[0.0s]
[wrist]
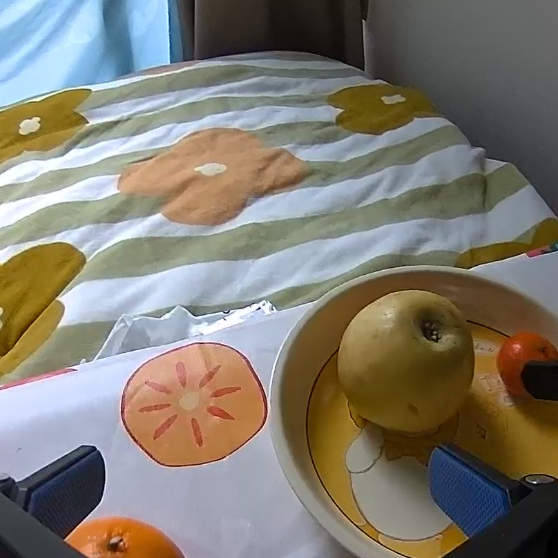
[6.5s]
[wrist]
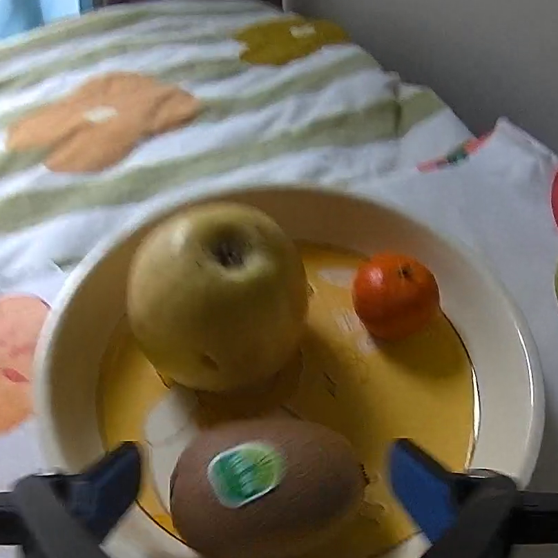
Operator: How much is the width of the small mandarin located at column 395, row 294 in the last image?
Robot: roughly 38 millimeters
